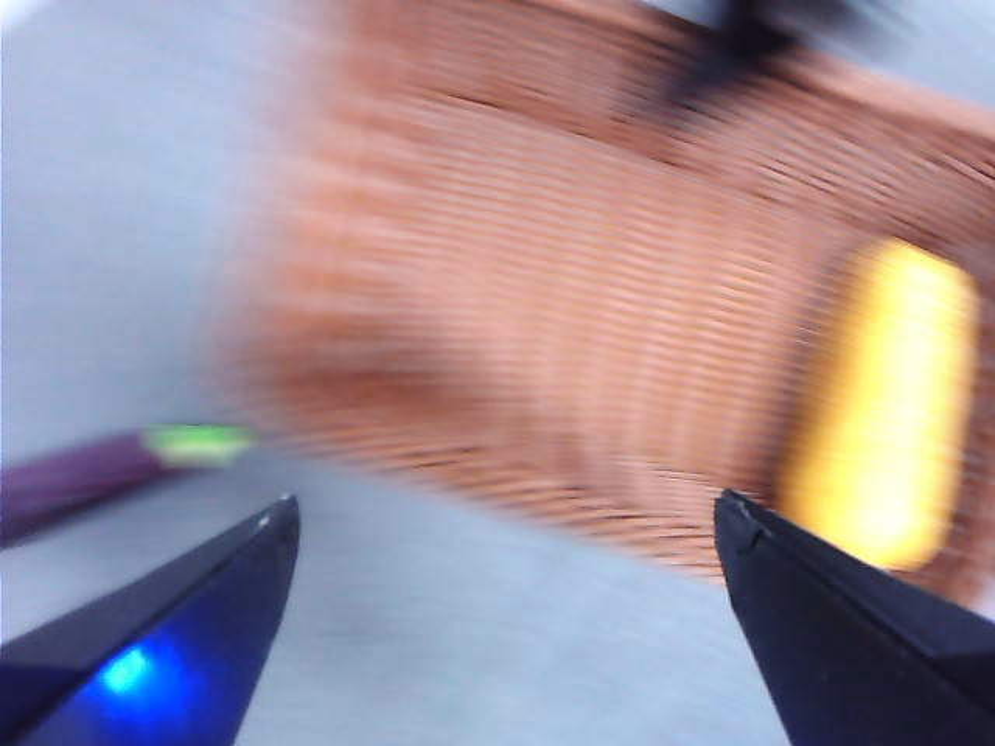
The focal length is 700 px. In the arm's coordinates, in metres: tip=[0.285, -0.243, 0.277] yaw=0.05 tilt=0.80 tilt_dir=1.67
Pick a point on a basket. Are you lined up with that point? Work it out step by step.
Basket: at (591, 311)
Spot straight below the gripper: (538, 641)
Offset right in the picture ≈ 0.032 m
Offset up in the picture ≈ 0.145 m
Picture right, in the arm's axes = (cos(yaw), sin(yaw)) = (cos(0.05), sin(0.05)) = (0.999, 0.050)
Picture up, in the arm's axes = (-sin(yaw), cos(yaw)) = (-0.050, 0.999)
Move = offset right * picture right + offset up * picture up = 0.032 * (0.999, 0.050) + 0.145 * (-0.050, 0.999) = (0.025, 0.146) m
Target = tip + move = (0.285, -0.243) + (0.025, 0.146) = (0.310, -0.097) m
Distance to move = sqrt(0.025^2 + 0.146^2) = 0.148 m
Lined up (within 0.02 m)? 0.148 >= 0.02, so no
